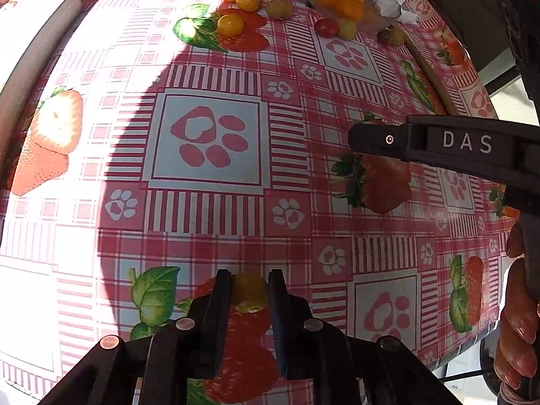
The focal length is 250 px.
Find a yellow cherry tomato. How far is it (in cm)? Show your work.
Location: (249, 293)
Opposite edges: (249, 272), (249, 311)
Apparent span = 311 - 272 = 39 px
Real span: about 1.9 cm
Depth = focal length * real span / apparent span = 250 * 1.9 / 39 = 12.2 cm
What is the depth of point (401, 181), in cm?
17.5
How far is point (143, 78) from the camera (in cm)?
14.8
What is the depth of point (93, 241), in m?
0.12
